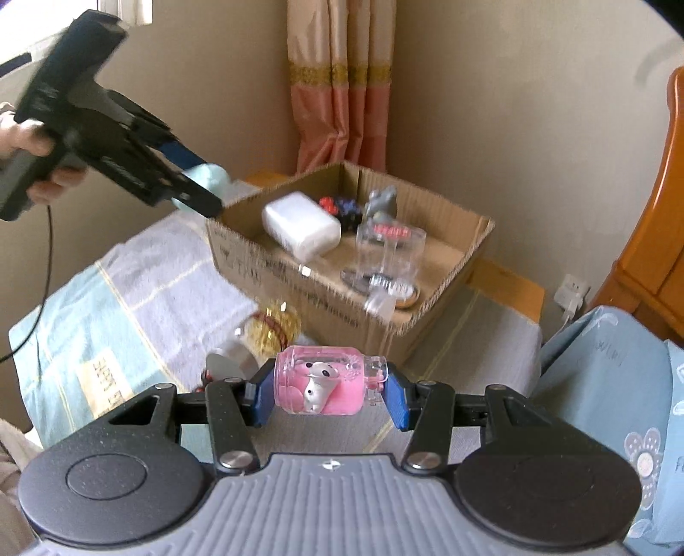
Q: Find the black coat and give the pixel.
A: Not in view
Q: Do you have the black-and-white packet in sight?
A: No
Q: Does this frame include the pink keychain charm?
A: Yes
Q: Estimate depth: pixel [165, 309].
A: 33.6 cm
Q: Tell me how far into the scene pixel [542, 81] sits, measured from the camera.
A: 52.2 cm
